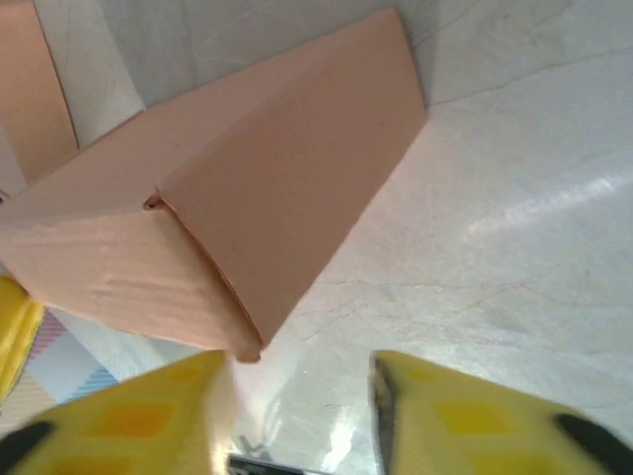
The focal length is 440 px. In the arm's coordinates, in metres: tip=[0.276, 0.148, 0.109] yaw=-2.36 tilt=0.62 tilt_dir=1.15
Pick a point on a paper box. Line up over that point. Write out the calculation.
Paper box: pixel (192, 225)
Spot straight below the gripper: (451, 159)
Offset right in the image ≈ -0.024 m
Offset up in the image ≈ 0.030 m (as if seen from straight overhead; perspective puts the point's pixel below the landing spot)
Image right, in the arm's axes = (cos(yaw), sin(yaw)) = (cos(-2.36), sin(-2.36)) = (-0.710, -0.704)
Image up, in the arm's axes = (-sin(yaw), cos(yaw)) = (0.704, -0.710)
Move = offset right · image right + offset up · image up = -0.024 · (-0.710, -0.704) + 0.030 · (0.704, -0.710) = (0.038, -0.004) m
Target = tip + move = (0.276, 0.148) + (0.038, -0.004) = (0.314, 0.144) m
Distance to move = √(0.038² + (-0.004)²) = 0.038 m
Lined up to begin with (within 0.02 m)? 0.038 ≥ 0.02, so no
